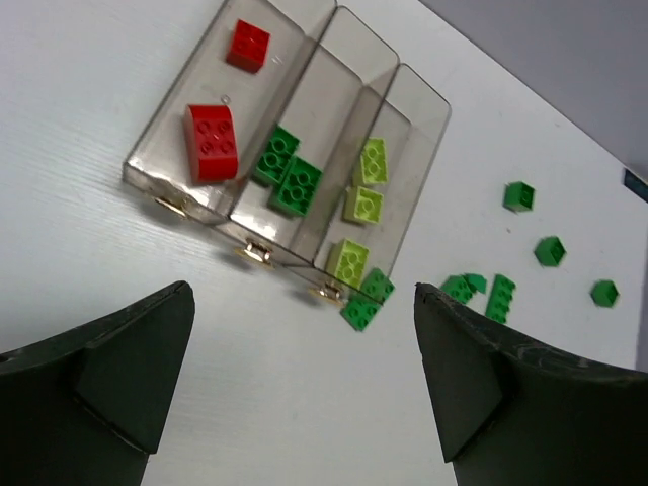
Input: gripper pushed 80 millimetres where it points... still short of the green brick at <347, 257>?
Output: Yes
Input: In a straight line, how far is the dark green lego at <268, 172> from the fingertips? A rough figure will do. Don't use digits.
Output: Two hundred thirty-five millimetres
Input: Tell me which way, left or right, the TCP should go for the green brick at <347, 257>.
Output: Right
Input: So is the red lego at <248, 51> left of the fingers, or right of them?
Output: Left
